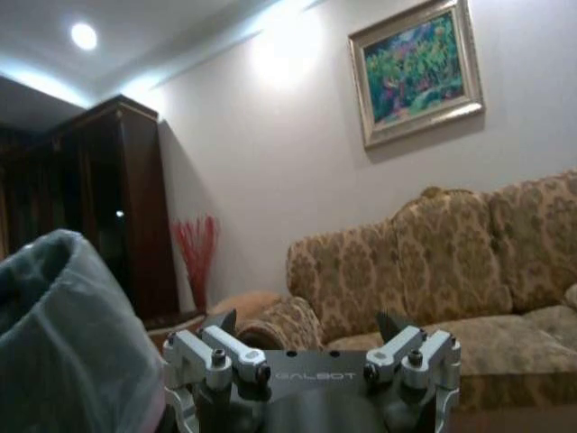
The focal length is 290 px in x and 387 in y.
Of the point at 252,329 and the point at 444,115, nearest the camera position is the point at 252,329.
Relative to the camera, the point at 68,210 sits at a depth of 2.56 m.
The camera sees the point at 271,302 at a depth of 1.96 m.
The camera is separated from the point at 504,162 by 1.89 m.
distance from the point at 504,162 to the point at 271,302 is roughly 1.67 m
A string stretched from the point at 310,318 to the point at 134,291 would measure 1.42 m.
